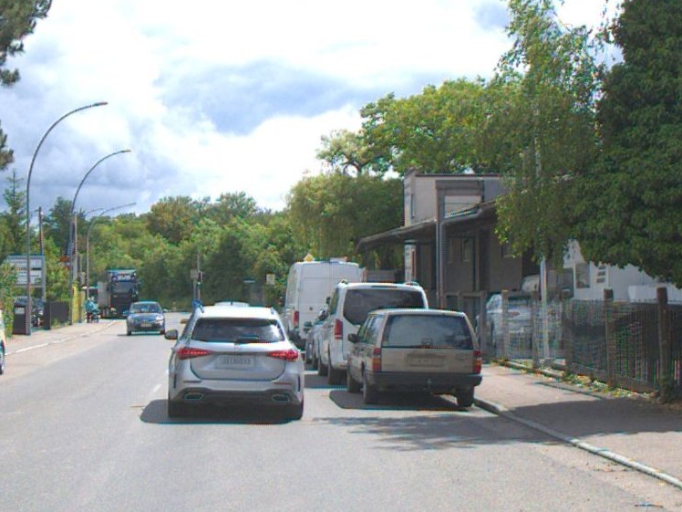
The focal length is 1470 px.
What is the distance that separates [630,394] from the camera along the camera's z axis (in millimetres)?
22825

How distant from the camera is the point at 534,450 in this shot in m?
16.1

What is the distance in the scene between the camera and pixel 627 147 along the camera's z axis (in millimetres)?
20719

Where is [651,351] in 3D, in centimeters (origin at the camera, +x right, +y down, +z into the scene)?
(469, 138, 2262)

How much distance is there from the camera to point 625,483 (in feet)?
43.4

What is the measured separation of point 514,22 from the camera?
2142 cm

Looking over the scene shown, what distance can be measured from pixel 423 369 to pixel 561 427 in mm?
3798

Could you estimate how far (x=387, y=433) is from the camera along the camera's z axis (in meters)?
17.6

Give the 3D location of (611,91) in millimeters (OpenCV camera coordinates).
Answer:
(3826, -2221, 21249)

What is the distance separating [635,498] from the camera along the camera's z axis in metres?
12.1

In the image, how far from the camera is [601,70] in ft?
69.3

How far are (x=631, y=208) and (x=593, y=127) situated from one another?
5.26 feet

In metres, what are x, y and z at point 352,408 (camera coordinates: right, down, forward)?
(0.16, 2.14, 21.70)

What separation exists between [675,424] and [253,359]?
526 cm

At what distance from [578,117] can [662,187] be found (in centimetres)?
170

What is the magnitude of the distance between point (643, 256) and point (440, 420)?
3378mm

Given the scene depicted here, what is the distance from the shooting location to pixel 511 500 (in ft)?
38.6

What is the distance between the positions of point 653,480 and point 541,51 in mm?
9050
